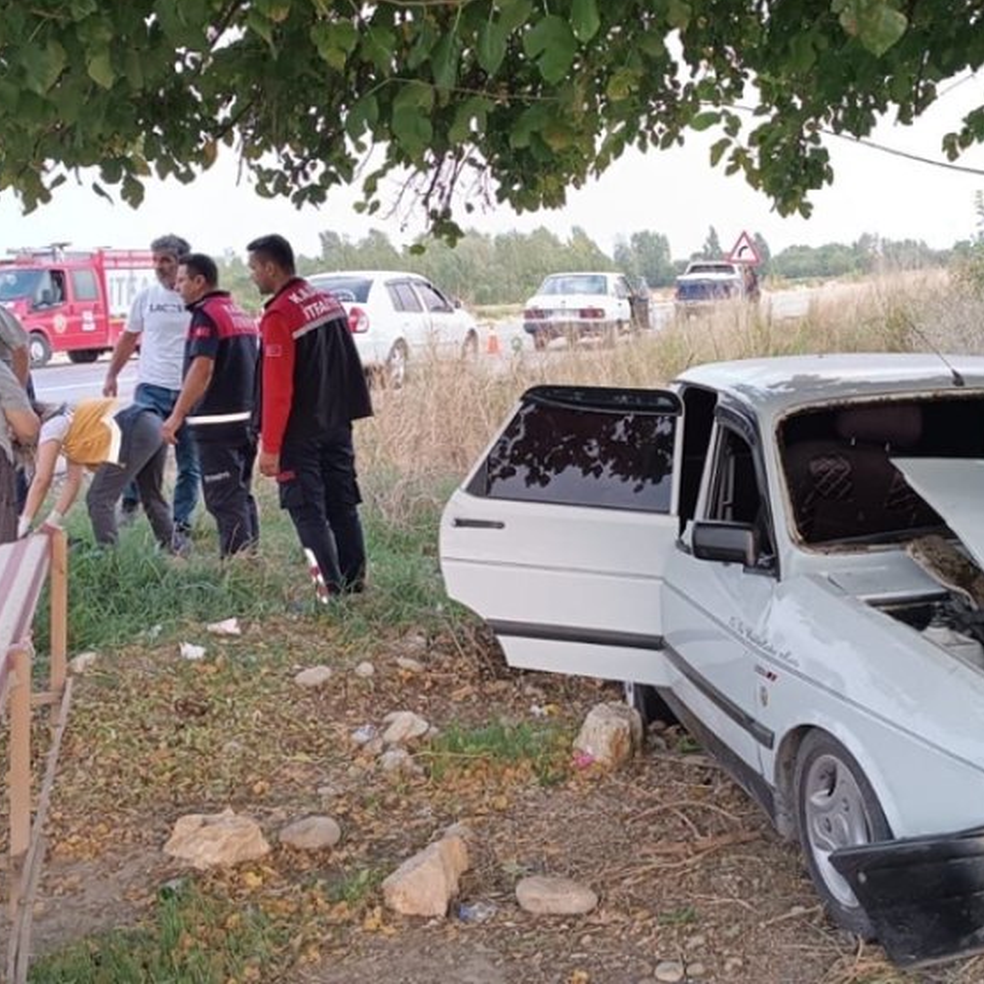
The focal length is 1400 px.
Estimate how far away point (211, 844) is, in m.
4.180
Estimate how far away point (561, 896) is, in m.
3.830
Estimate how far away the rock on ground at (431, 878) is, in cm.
385.4
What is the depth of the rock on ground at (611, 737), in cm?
487.1
